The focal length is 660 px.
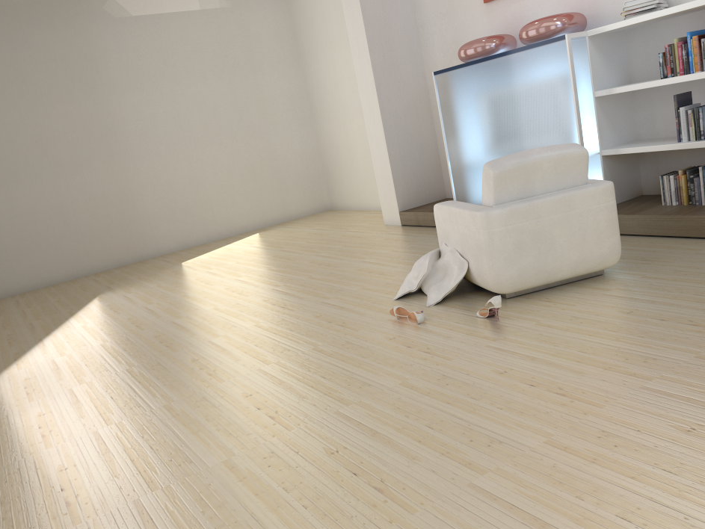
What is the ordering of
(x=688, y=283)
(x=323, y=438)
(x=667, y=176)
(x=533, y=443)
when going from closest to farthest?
1. (x=533, y=443)
2. (x=323, y=438)
3. (x=688, y=283)
4. (x=667, y=176)

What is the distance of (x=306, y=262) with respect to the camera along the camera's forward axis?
6.56 metres

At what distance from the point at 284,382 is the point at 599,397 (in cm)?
157

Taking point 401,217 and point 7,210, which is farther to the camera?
point 7,210

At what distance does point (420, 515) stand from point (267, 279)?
423cm

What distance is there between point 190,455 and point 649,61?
4590mm

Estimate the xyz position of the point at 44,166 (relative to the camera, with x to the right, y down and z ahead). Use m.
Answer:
(-3.90, -1.25, 8.41)

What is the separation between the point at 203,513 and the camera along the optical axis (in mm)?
2332

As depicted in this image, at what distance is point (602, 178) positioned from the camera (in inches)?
211

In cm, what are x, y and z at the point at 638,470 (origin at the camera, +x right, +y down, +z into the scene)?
(89, 64, 207)

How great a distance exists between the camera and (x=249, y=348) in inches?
163

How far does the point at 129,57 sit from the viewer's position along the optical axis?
8827 mm

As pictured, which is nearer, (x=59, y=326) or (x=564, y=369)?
(x=564, y=369)

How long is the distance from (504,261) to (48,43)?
7.01 meters

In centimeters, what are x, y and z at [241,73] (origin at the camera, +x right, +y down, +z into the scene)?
(-162, -277, 963)

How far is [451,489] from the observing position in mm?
2175

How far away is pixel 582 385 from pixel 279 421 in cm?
132

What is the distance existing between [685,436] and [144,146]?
8.16 m

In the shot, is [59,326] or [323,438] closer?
[323,438]

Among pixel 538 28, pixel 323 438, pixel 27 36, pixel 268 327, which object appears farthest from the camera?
pixel 27 36

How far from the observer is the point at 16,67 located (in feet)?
26.8

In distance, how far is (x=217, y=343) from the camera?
440cm

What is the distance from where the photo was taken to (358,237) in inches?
293
